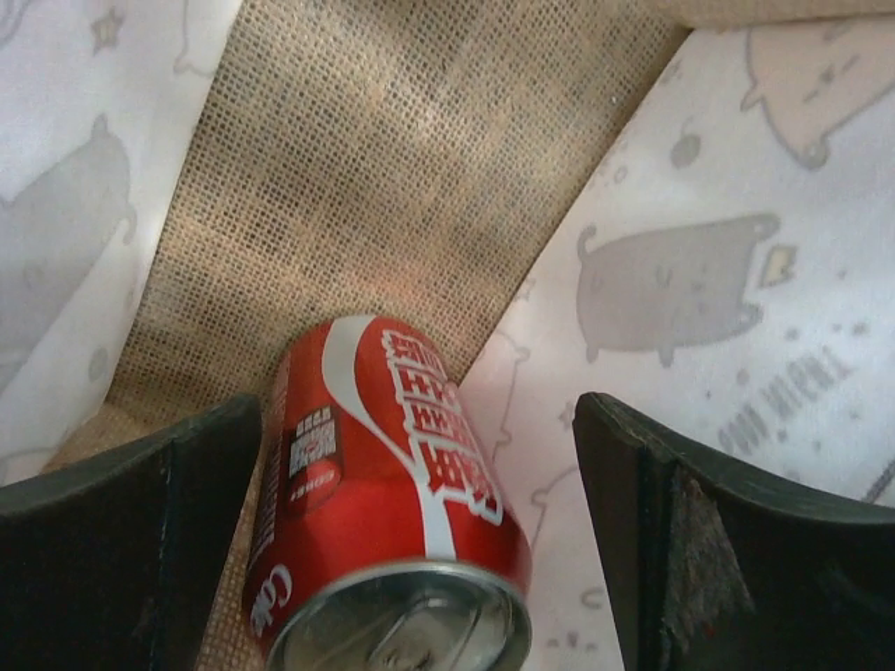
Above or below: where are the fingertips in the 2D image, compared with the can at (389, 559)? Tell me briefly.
In the 2D image, the fingertips are above the can at (389, 559).
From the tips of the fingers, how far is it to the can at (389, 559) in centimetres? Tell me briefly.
About 5 centimetres.
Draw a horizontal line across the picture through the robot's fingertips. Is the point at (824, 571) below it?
Yes.
